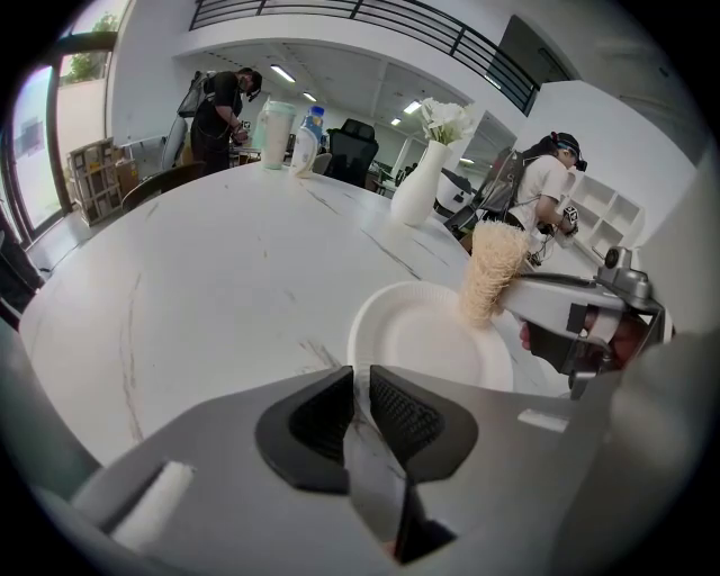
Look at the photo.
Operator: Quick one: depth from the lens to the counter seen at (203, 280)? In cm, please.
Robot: I'd say 11.8 cm.
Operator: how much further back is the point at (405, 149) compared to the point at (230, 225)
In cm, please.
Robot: Depth difference is 402.1 cm.
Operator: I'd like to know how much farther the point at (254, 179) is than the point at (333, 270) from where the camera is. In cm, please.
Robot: Around 13.5 cm, I think.
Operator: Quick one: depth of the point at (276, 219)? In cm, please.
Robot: It's 22.3 cm away.
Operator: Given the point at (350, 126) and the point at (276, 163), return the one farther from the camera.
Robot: The farther one is the point at (350, 126).
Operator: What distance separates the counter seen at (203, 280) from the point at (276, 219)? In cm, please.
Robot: Looks like 13.9 cm.
